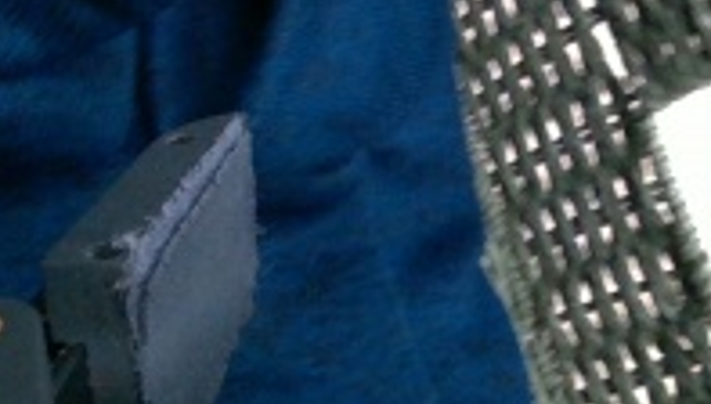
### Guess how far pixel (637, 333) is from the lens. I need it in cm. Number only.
20.7

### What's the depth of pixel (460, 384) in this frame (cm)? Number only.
20.2

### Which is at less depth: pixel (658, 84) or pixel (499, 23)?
pixel (658, 84)

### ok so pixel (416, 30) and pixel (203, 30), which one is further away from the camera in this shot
pixel (416, 30)

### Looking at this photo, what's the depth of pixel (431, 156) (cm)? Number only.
22.1

